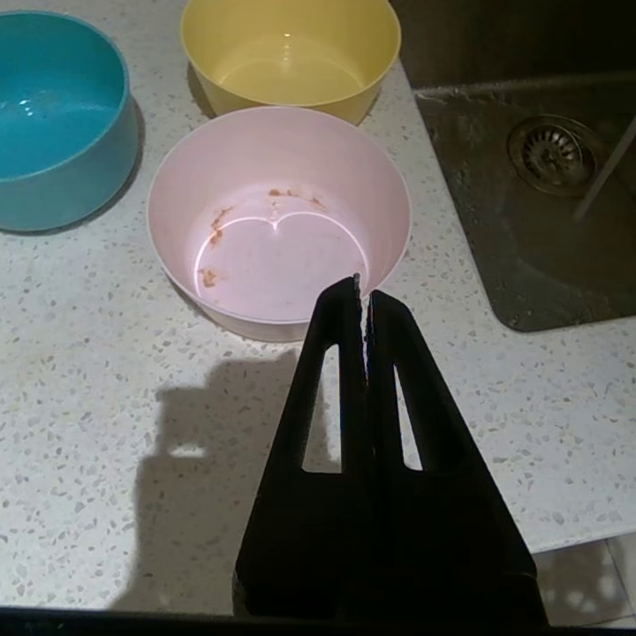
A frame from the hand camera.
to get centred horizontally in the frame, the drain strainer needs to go left.
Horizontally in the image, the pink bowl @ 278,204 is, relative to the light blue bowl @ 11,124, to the right.
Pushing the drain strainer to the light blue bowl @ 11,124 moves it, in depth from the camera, closer
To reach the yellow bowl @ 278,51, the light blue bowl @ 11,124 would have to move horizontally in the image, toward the right.
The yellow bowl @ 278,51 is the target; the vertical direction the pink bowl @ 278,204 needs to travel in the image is up.
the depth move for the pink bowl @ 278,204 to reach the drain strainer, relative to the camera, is farther
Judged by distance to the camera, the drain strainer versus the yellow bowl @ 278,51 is farther.
